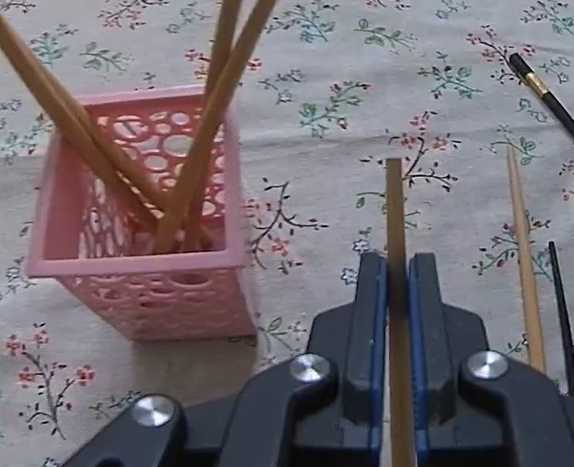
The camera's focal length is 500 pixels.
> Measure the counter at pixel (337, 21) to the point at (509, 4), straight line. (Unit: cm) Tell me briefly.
Close to 14.6 cm.
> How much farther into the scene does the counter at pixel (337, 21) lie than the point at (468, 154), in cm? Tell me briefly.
Approximately 4.8 cm.
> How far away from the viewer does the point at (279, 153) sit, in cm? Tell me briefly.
About 29.2 cm from the camera.
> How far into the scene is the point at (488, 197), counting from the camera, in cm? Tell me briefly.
Somewhere near 27.5 cm.
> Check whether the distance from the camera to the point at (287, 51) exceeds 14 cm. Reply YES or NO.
YES
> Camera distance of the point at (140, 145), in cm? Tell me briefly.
That's 21.1 cm.
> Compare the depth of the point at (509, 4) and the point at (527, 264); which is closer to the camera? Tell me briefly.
The point at (527, 264).
